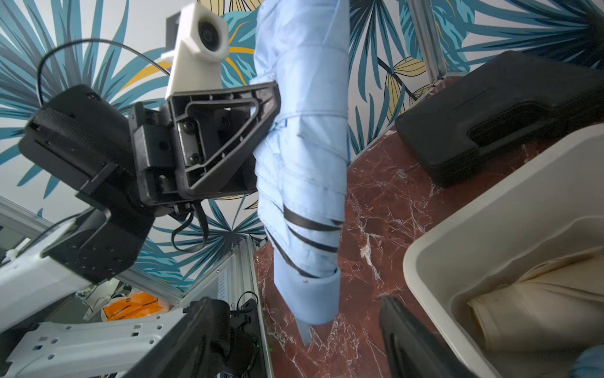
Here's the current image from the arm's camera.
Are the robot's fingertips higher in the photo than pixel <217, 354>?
Yes.
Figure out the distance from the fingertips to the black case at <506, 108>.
443 millimetres.
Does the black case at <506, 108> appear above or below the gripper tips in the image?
Above.
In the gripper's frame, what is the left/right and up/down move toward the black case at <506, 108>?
Right: 331 millimetres, up: 41 millimetres.
